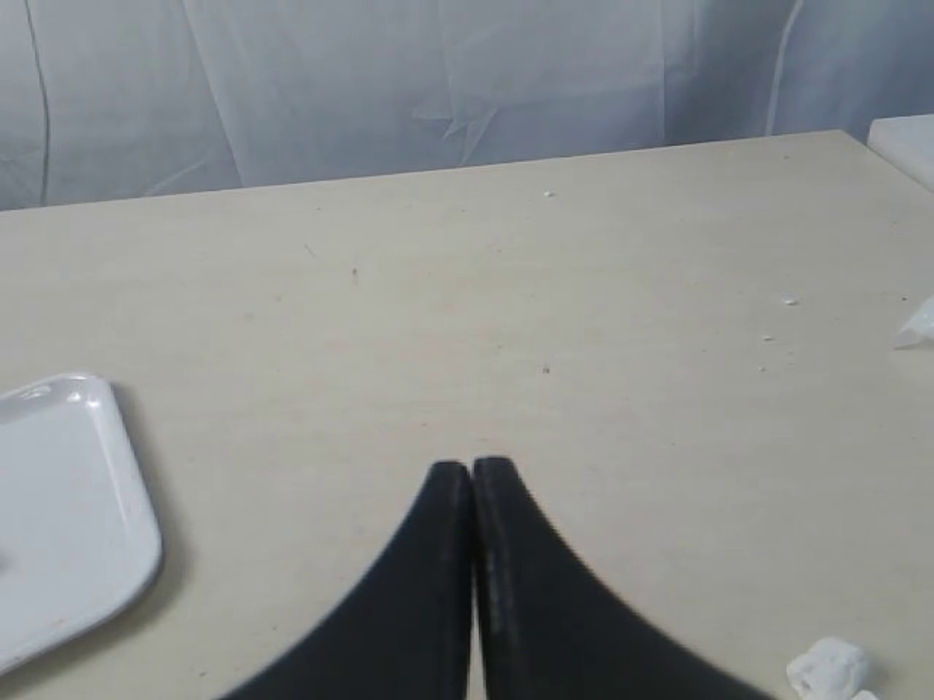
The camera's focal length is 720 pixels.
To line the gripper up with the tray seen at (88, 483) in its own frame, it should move 7.4 inches to the left and 5.2 inches down.
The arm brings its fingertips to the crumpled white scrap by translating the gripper 4.9 inches to the right, 5.0 inches down and 3.5 inches forward.
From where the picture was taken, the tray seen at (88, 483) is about 14.4 inches away.
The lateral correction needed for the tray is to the left.
